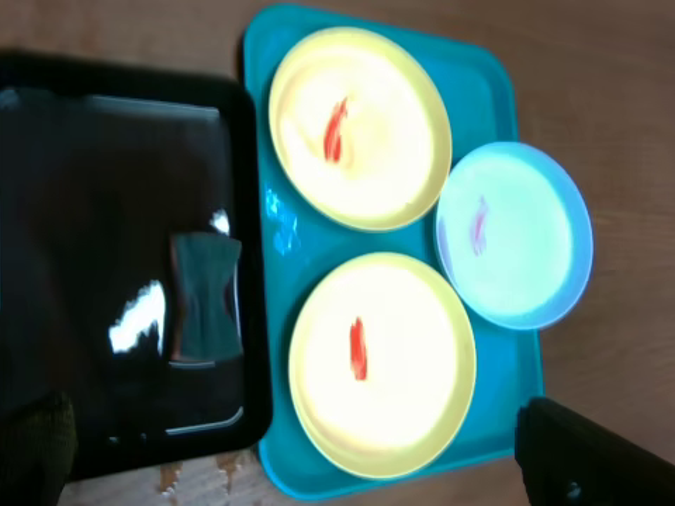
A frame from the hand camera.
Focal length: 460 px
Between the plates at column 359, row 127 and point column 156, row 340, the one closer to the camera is point column 156, row 340.
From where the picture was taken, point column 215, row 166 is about 36 centimeters away.
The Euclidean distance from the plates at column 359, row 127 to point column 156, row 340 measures 26 centimeters.
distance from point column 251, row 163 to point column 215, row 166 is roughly 3 centimeters
